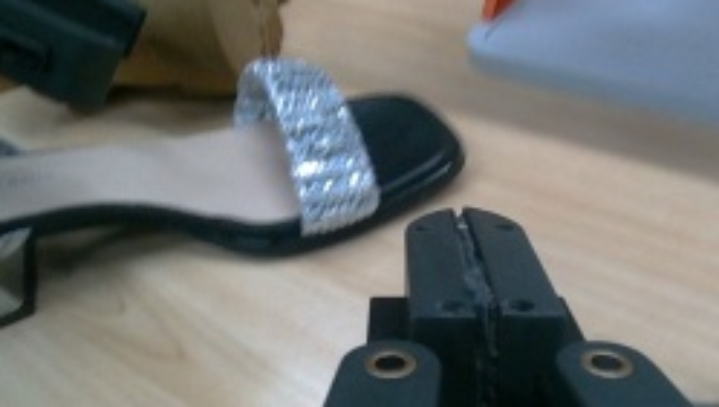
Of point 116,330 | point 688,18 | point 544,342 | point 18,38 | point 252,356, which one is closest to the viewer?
point 544,342

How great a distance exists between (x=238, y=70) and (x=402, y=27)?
112 millimetres

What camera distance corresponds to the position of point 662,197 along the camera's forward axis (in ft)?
0.772

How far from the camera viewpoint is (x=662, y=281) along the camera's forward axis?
0.207m

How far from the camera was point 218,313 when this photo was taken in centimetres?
24.1

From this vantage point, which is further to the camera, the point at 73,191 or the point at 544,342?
the point at 73,191

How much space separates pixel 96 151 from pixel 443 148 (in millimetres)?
148

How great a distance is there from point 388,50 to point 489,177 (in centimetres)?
13.1

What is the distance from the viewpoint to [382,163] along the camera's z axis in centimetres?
26.1

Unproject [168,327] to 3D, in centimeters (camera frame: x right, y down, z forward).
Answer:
(-7.1, 4.7, 24.0)

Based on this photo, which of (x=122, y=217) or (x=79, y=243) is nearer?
(x=122, y=217)

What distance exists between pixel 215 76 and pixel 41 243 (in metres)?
0.114

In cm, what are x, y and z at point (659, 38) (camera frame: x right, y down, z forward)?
(14.9, -8.2, 30.3)

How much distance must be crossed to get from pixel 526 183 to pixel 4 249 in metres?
0.200

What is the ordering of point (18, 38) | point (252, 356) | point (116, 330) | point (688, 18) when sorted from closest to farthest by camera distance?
point (18, 38) < point (252, 356) < point (116, 330) < point (688, 18)

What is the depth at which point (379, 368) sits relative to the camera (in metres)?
0.071

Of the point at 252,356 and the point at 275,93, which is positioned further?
the point at 275,93

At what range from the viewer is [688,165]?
0.245 m

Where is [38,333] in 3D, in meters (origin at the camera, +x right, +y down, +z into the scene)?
(-0.125, 0.051, 0.253)

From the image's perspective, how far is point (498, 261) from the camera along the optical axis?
89mm

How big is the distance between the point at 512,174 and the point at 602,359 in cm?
20.0

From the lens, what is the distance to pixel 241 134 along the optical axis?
0.976ft

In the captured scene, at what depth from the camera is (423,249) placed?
0.095 meters
